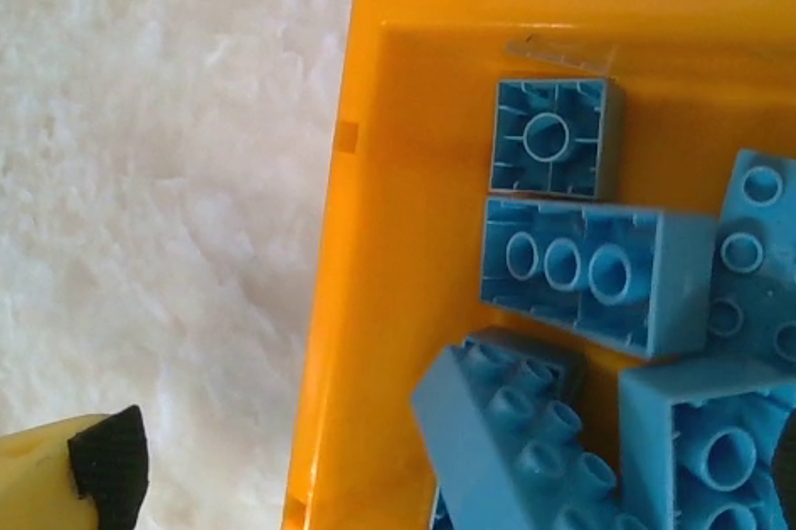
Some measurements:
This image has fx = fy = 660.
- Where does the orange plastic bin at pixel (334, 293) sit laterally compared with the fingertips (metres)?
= left: 0.027
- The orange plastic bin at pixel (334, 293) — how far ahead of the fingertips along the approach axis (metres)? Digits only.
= 0.056
